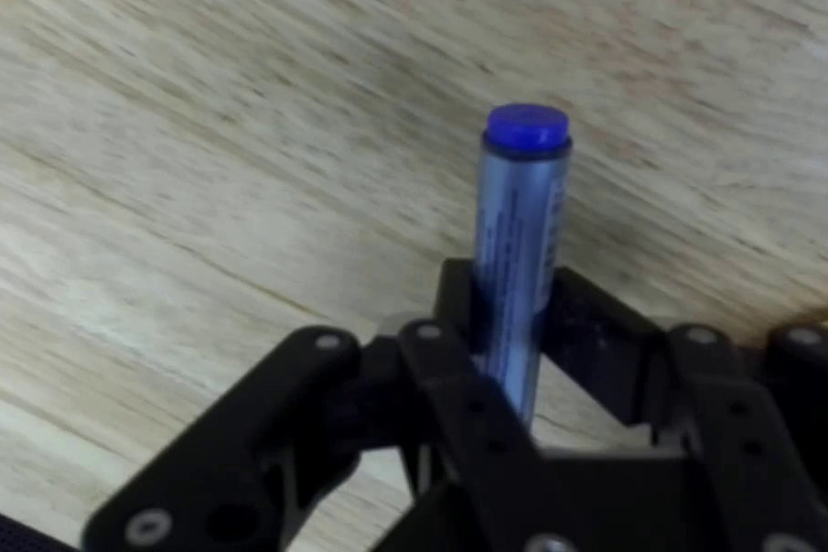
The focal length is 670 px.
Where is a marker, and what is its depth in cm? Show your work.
Pixel: (520, 213)
Endpoints: (474, 258), (553, 269)
Span in pixels = sqrt((553 - 474)**2 + (269 - 258)**2) = 80 px
Physical span ~ 1.7 cm
Distance from the camera = focal length * physical span / span in pixels = 670 * 1.7 / 80 = 14.2 cm
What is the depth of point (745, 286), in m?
0.19
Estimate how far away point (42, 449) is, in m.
0.27
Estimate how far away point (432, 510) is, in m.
0.09
